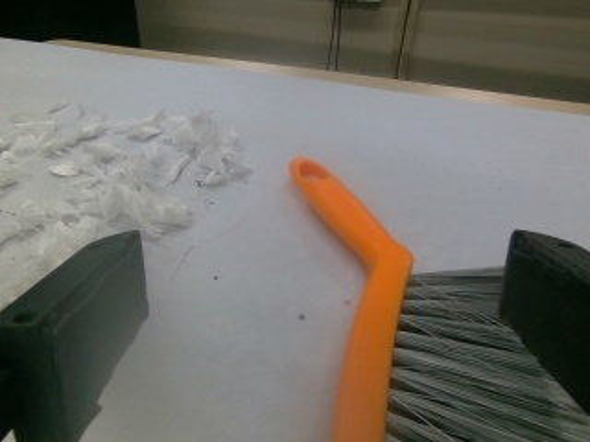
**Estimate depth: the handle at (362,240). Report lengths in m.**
0.200

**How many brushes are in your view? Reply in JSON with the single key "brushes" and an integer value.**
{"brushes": 1}

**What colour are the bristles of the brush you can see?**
Grey

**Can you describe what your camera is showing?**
A brush with an orange handle lies on a white table between two dark gripper fingers, with a scattered pile of whitish, flaky scraps to the left.

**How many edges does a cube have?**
A cube has twelve edges.

